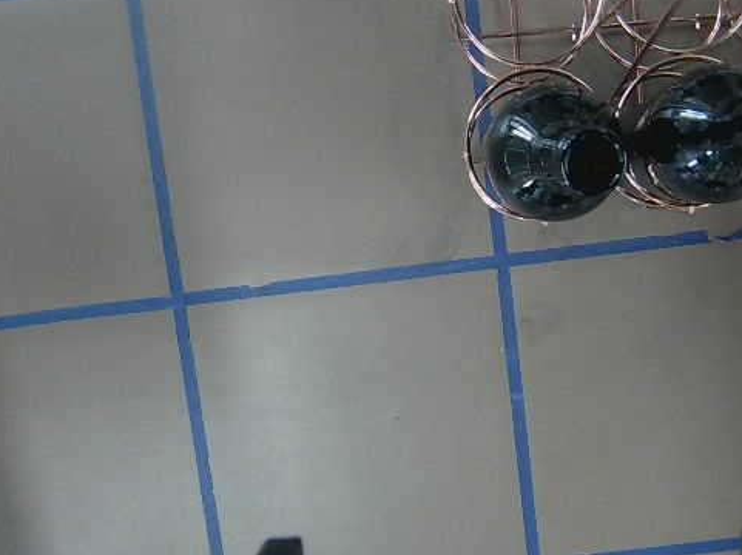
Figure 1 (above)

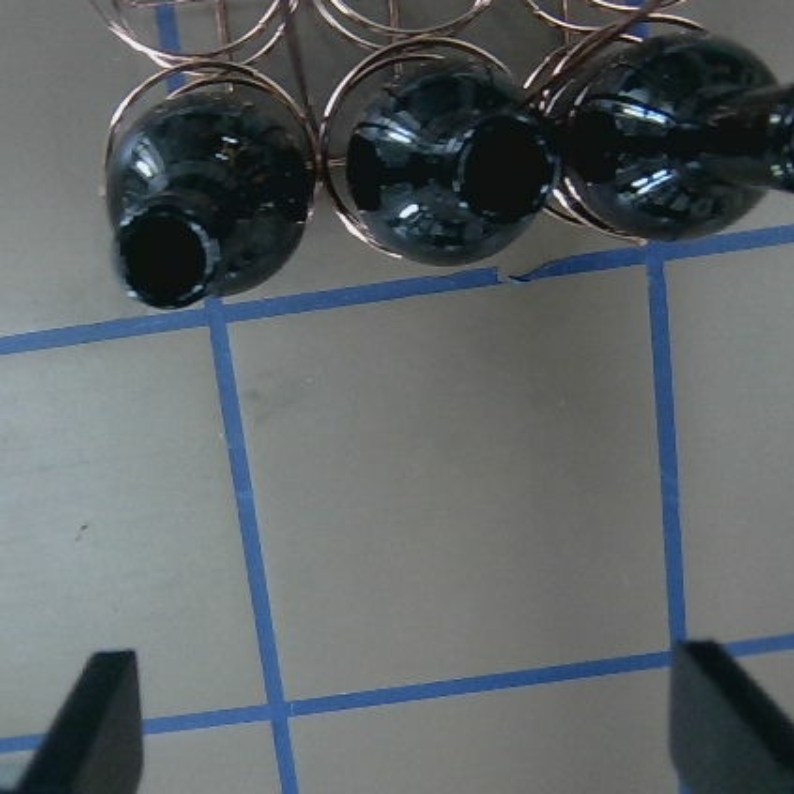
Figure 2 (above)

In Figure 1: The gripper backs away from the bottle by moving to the left.
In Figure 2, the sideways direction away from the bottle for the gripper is right.
